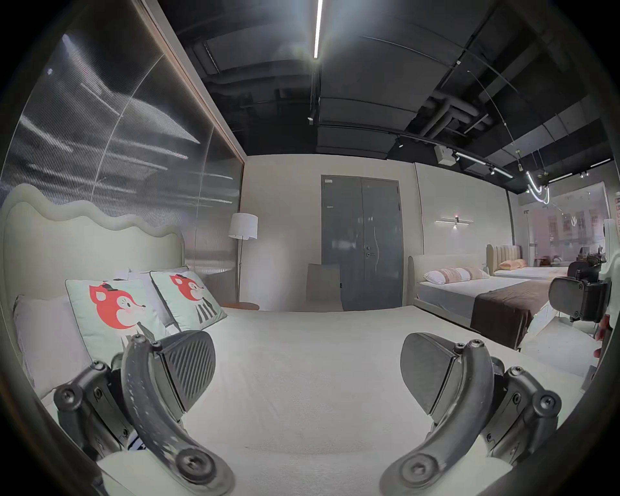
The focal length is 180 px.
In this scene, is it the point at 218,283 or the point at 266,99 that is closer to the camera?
the point at 218,283

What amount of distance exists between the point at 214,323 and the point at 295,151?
3025 mm

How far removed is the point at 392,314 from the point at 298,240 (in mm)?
1975

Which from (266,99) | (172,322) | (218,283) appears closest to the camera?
(172,322)

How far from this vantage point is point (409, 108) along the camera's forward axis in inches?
66.23

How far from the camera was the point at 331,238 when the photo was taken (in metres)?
2.939

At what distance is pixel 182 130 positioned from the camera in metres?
1.222

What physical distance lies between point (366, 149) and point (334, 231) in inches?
62.16

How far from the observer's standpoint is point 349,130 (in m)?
2.354

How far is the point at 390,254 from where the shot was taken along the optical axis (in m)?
2.952

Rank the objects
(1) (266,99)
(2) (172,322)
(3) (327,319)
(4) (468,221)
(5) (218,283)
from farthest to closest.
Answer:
(4) (468,221) > (1) (266,99) > (5) (218,283) > (3) (327,319) > (2) (172,322)

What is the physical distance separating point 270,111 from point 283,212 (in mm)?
2139

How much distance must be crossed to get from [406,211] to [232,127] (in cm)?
383.5

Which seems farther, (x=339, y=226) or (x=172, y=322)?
(x=339, y=226)

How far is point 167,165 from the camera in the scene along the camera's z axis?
1134 millimetres

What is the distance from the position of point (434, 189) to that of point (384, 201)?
1230mm

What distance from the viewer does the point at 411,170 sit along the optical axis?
3.065 metres

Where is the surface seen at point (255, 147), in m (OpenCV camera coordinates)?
(-1.034, -1.894, 3.033)

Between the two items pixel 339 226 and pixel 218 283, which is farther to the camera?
pixel 339 226

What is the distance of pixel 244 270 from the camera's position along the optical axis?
2797mm

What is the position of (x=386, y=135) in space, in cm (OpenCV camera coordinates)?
(118.4, -175.0, 235.5)

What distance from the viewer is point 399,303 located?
291.0 cm

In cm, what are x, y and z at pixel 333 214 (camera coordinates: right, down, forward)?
(36.9, -54.1, 296.3)
